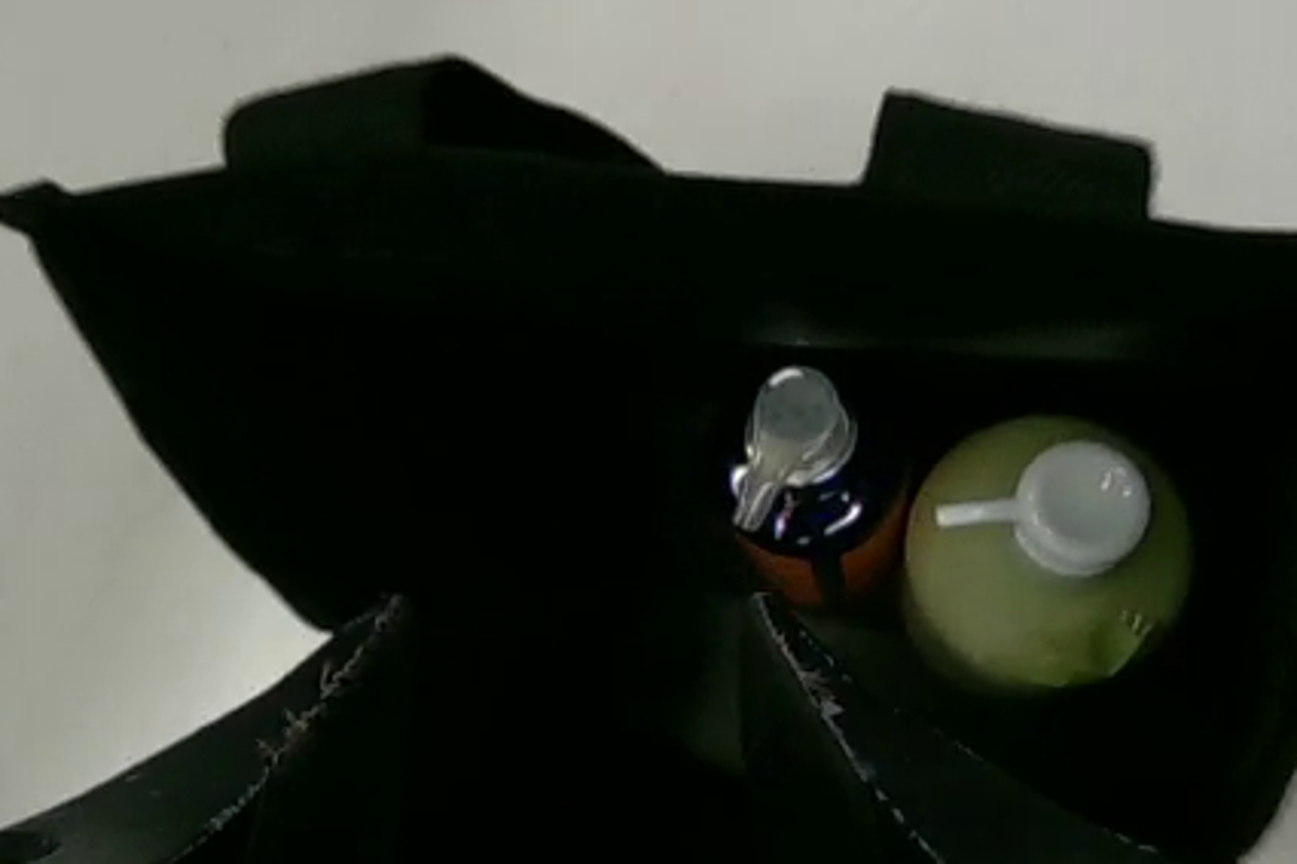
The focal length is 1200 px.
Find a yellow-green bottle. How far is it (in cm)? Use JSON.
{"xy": [1045, 563], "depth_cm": 28.7}
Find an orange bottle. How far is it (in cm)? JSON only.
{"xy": [801, 508], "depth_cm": 30.9}
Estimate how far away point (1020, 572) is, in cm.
30.7
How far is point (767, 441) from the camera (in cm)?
28.5
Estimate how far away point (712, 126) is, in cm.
50.4
